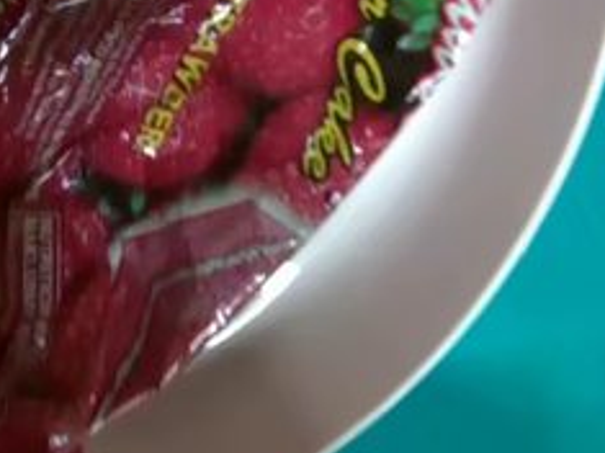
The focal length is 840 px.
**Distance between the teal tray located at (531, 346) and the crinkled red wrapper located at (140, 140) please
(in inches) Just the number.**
3.8

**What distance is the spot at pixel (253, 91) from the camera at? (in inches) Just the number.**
3.8

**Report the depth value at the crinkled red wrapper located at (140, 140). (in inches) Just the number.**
3.7

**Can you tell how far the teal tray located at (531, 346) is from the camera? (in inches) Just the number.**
6.3

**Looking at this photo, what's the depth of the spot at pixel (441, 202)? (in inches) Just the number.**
5.0

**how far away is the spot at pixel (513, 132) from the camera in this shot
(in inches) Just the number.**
4.7

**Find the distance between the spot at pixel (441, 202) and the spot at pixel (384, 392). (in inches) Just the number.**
1.2

